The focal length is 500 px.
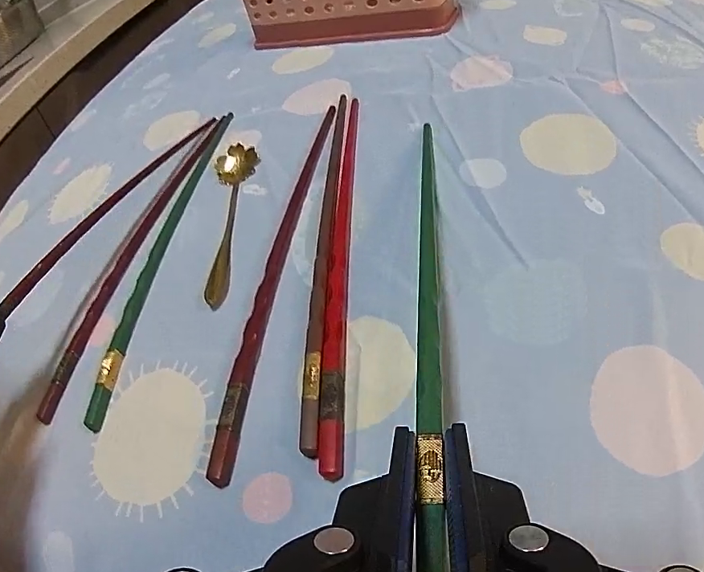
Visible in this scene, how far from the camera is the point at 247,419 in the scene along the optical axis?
0.183 m

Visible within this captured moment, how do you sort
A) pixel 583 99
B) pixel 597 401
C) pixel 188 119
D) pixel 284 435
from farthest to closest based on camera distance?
pixel 188 119 → pixel 583 99 → pixel 284 435 → pixel 597 401

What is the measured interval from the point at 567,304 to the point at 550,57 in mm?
215

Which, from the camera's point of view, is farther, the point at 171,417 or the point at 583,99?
the point at 583,99

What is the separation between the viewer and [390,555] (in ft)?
0.228

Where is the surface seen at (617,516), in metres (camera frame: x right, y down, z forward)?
(0.079, 0.071, 0.125)

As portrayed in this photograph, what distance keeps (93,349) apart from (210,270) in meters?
0.076

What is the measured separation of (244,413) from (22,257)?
0.859 feet

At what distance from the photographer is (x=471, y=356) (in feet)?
0.576

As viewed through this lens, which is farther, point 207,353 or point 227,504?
point 207,353

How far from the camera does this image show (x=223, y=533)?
6.13 inches

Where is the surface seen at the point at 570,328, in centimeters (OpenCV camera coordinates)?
(8.0, 1.5, 17.1)

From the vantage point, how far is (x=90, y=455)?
0.191m

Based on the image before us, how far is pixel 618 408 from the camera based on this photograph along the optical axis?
14.7 centimetres

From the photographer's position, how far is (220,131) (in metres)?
0.333

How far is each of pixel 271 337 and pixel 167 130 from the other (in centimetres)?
24.2

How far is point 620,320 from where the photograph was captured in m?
0.167

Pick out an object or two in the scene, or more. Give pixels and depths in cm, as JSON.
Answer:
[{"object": "green chopstick", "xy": [429, 296], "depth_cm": 17.8}]
